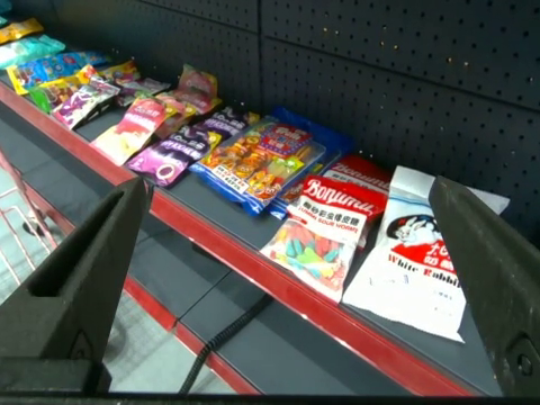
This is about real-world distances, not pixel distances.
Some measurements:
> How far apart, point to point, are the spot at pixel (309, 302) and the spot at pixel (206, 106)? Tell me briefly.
I'd say 50.0 cm.
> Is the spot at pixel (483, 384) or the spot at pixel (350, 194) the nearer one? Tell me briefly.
I'd say the spot at pixel (483, 384).
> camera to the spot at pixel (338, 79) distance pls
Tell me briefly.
The camera is 63.7 cm from the spot at pixel (338, 79).
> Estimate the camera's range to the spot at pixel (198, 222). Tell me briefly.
Approximately 57.9 cm.
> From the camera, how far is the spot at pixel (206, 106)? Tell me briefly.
80.3 cm or so.
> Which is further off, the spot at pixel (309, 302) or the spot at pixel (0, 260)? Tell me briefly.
My answer is the spot at pixel (0, 260).
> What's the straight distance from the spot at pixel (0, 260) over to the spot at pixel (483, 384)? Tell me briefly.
I get 132.5 cm.
